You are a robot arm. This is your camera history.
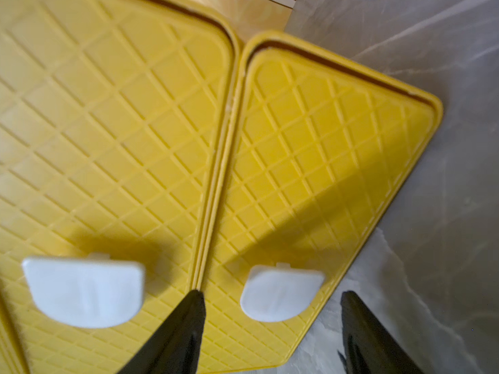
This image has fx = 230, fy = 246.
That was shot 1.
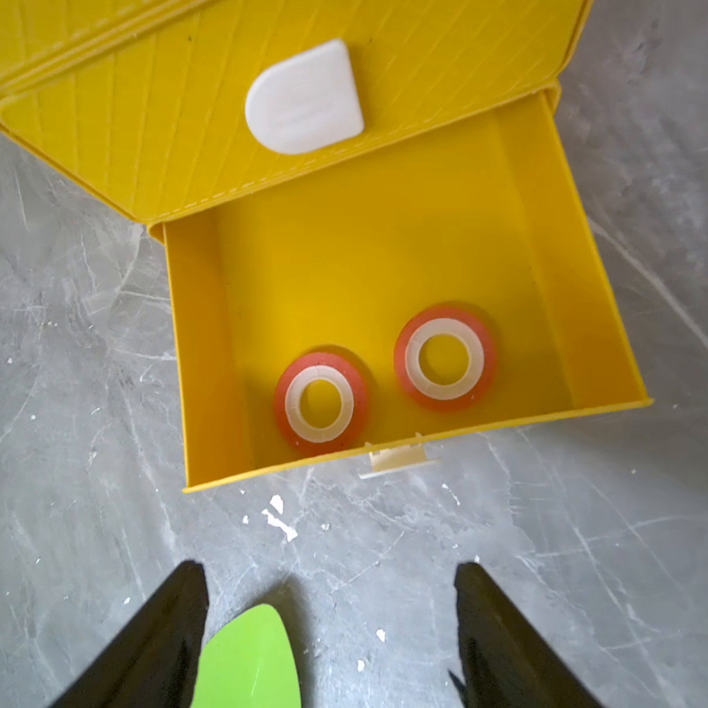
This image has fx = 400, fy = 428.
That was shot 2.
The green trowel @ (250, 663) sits 146 mm from the gripper's fingertips.
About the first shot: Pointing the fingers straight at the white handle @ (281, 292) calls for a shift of 6 mm right and 3 mm up.
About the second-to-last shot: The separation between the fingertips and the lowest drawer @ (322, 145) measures 65 mm.
